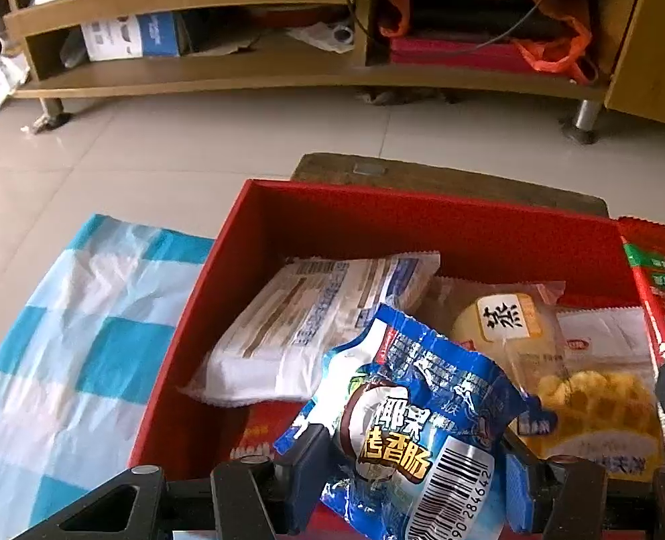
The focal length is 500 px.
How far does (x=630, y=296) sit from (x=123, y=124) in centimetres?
96.7

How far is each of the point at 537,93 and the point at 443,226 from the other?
599 mm

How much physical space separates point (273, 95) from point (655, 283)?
91.3 centimetres

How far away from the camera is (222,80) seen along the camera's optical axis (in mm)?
801

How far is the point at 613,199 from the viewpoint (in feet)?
2.420

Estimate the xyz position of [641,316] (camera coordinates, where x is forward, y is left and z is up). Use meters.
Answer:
(0.272, -0.193, -0.026)

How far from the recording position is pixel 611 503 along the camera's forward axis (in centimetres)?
7.9

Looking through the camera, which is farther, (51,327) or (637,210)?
(637,210)

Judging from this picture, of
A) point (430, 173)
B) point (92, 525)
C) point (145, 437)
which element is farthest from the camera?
point (430, 173)

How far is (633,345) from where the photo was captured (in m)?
0.257

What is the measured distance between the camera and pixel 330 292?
0.840 ft

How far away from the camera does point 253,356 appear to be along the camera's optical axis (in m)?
0.204

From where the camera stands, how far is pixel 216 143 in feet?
2.853

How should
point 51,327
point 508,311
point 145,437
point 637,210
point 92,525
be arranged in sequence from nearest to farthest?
point 92,525, point 145,437, point 508,311, point 51,327, point 637,210

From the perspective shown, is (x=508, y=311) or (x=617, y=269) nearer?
(x=508, y=311)

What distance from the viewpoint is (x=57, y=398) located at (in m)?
0.266

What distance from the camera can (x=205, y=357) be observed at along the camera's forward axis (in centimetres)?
21.2

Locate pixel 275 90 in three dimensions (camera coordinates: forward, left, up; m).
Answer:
(0.965, 0.123, 0.362)

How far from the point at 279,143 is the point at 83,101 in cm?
56.1

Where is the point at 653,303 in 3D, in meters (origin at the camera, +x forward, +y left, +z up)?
(0.136, -0.101, -0.009)

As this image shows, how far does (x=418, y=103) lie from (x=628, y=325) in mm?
732

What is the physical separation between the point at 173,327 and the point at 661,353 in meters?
0.264

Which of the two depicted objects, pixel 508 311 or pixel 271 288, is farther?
pixel 271 288
